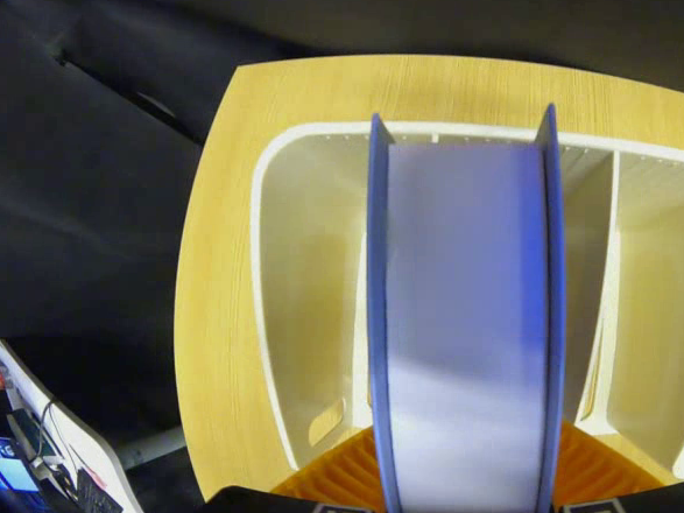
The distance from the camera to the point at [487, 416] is 78 mm.
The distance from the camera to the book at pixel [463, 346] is 82 mm.
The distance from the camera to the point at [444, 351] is 83 mm.
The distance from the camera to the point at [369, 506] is 80 mm.
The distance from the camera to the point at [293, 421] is 209 mm.
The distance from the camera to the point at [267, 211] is 192 mm.
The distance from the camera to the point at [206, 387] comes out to 382 mm.
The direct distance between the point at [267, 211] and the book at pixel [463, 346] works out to 139 mm.
